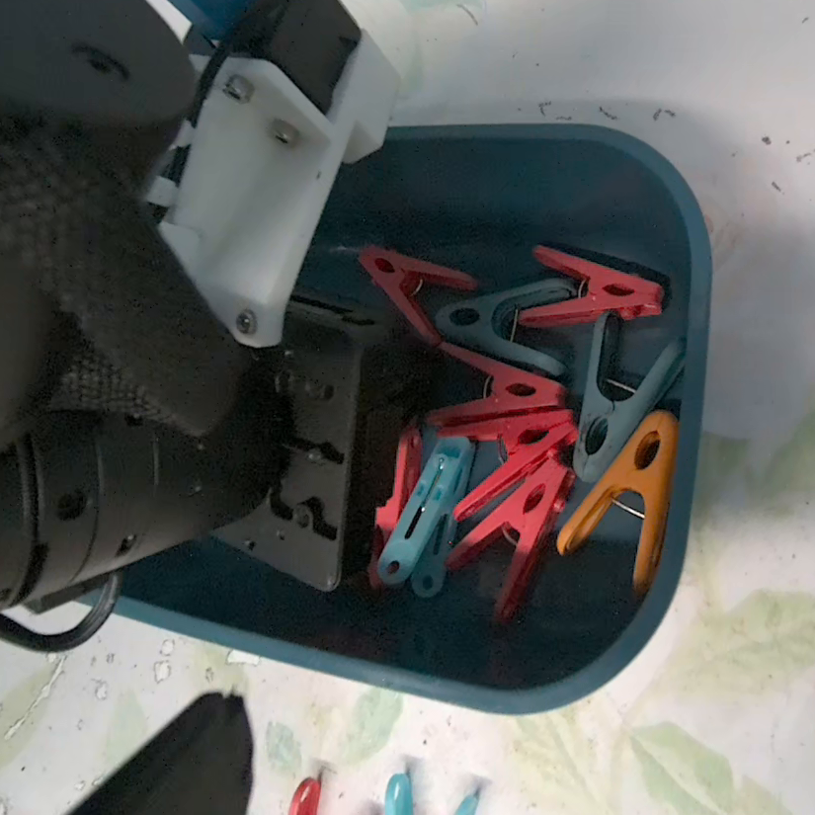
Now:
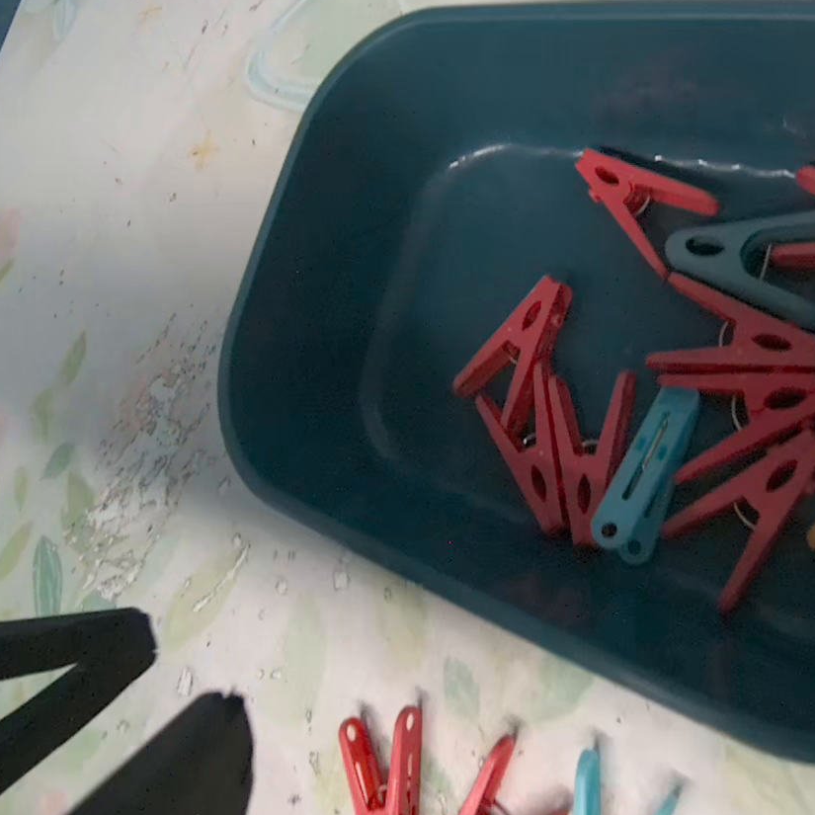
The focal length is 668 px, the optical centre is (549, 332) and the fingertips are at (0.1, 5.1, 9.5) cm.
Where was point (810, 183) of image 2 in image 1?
[542, 258]
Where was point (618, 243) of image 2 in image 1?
[397, 322]
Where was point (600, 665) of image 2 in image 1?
[405, 685]
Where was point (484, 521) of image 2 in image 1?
[294, 583]
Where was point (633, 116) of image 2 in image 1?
[403, 215]
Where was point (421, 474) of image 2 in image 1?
[234, 553]
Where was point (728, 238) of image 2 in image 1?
[482, 309]
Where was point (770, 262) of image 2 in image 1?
[517, 325]
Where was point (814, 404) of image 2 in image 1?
[555, 436]
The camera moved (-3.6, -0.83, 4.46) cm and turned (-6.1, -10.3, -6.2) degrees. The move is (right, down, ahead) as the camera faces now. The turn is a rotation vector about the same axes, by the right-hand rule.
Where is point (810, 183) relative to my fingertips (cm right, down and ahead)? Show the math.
In image 1: (542, 258)
Lens distortion: small
With the camera's turn undone = (542, 258) rotated by (6.1, 10.3, 6.2) degrees = (676, 189)
Shift in x = 676 - 810 = -134 px
Pixels from centre = 676 - 549 = 127 px
Depth = (focal length * move right - pixels from centre * move ahead) / shift = (668 * (-3.6) - 127 * 4.46) / (-134) = (-2404.8 - 566.42) / (-134) = -2971.22 / (-134) = 22.2 cm
Right of the camera ≈ 8.7 cm
Down from the camera ≈ -4.6 cm
From the fingertips = (right, down, depth) - fingertips = (8.7, -4.6, 22.2) - (0.1, 5.1, 9.5) = (8.6, -9.7, 12.7) cm
Is that point where the fingertips would close? no
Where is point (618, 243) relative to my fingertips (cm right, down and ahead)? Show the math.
In image 1: (397, 322)
Lens distortion: small
With the camera's turn undone = (397, 322) rotated by (6.1, 10.3, 6.2) degrees = (525, 242)
Shift in x = 525 - 618 = -93 px
Pixels from centre = 525 - 549 = -24 px
Depth = (focal length * move right - pixels from centre * move ahead) / shift = (668 * (-3.6) - (-24) * 4.46) / (-93) = (-2404.8 - (-107.04)) / (-93) = -2297.76 / (-93) = 24.7 cm
Right of the camera ≈ 2.6 cm
Down from the camera ≈ -3.0 cm
From the fingertips = (right, down, depth) - fingertips = (2.6, -3.0, 24.7) - (0.1, 5.1, 9.5) = (2.5, -8.1, 15.2) cm
Is that point where the fingertips would close? no
